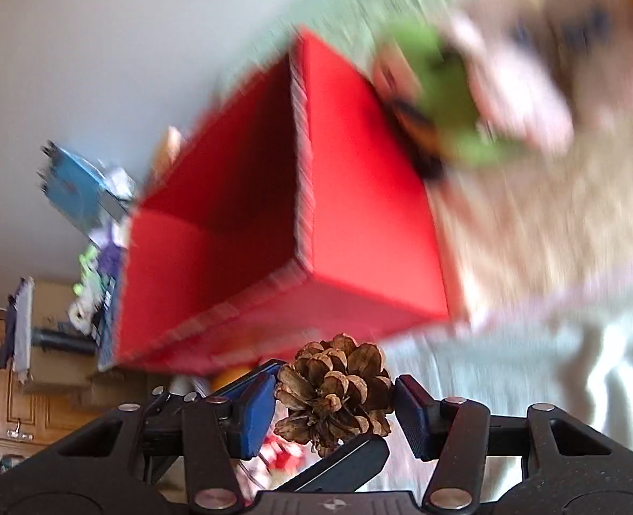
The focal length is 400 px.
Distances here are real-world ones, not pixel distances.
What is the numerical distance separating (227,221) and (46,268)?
4.675ft

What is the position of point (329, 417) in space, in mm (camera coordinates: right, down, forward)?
(4, 54, 128)

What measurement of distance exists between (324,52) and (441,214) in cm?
15.4

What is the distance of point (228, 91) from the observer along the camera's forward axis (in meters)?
0.675

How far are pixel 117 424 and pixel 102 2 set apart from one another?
30.27 inches

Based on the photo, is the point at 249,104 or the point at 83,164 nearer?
the point at 249,104

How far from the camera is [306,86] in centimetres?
24.6

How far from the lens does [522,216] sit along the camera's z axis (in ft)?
0.798

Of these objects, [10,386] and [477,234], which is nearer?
[477,234]

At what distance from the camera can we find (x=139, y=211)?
0.439 metres

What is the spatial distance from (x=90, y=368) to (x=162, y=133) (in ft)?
2.420

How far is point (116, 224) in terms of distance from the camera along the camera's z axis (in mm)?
898

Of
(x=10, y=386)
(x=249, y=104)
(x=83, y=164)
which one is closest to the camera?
(x=249, y=104)

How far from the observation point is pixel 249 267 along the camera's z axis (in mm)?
459

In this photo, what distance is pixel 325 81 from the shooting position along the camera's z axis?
264mm

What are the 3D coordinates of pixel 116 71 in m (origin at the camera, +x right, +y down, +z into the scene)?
(-0.418, -0.391, 0.694)

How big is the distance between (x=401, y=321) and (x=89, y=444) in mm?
232

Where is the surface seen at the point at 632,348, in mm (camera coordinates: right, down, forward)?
(176, 48, 169)

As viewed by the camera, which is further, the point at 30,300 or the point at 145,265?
the point at 30,300

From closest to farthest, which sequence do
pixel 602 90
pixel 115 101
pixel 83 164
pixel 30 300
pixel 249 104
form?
pixel 602 90
pixel 249 104
pixel 115 101
pixel 83 164
pixel 30 300

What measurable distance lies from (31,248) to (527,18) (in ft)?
5.453

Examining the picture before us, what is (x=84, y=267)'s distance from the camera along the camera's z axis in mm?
1053

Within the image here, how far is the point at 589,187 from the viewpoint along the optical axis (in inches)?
8.30
